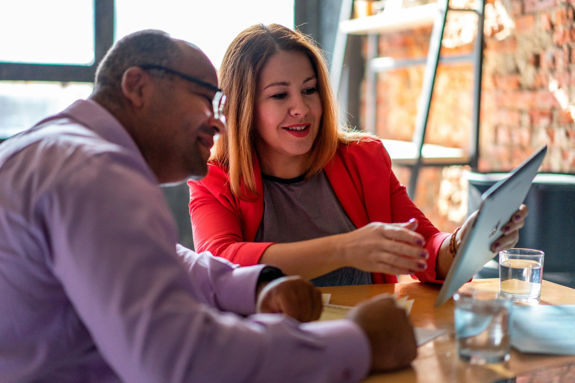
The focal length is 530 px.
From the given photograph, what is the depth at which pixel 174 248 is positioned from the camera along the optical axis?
602mm

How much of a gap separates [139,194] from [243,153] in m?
1.02

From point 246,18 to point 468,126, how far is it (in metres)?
1.65

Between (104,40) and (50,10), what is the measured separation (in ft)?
1.11

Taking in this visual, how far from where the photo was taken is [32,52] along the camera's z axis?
9.91 ft

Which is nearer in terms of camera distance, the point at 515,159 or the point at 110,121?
the point at 110,121

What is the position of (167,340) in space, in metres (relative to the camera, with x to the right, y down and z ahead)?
(-0.12, 0.15, 0.53)

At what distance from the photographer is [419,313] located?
1.03 metres

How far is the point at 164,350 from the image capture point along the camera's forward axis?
1.73ft

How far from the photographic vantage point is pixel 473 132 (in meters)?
2.85

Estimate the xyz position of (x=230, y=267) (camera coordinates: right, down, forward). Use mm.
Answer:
(-112, 150, 1041)

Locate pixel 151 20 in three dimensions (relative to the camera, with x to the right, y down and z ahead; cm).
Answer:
(-86, -108, 335)

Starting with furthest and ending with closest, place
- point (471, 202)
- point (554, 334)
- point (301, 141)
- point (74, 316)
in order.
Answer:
point (471, 202), point (301, 141), point (554, 334), point (74, 316)

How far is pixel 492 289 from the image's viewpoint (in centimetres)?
124

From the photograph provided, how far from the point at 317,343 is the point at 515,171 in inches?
20.7

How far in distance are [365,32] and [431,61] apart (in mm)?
898

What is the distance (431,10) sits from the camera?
2.75 m

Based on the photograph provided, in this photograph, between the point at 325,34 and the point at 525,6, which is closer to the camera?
the point at 525,6

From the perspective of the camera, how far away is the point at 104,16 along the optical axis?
3125mm

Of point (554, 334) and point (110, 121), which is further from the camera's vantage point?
point (554, 334)

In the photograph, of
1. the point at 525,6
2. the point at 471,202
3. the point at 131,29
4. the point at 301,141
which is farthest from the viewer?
the point at 131,29

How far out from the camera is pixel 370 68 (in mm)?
3850

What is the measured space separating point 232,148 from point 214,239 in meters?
0.33
